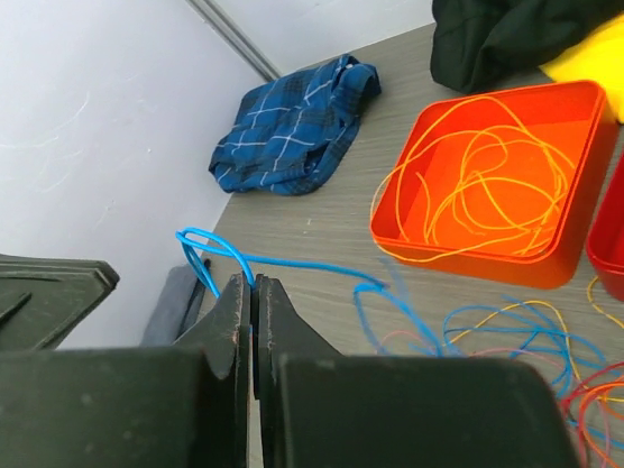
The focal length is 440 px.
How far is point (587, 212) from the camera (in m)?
0.37
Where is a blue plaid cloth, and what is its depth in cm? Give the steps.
Pixel: (295, 126)
Endpoints: (260, 188), (330, 61)
Size in pixels = √((330 − 260)² + (188 − 61)²) = 145 px
Actual size ≈ 24.1 cm
Distance from the camera = focal length × actual size / size in pixels = 440 × 24.1 / 145 = 73.1 cm
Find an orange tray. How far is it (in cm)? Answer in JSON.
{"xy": [570, 115], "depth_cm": 42.7}
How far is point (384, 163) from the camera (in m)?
0.60
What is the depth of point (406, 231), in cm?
50.7
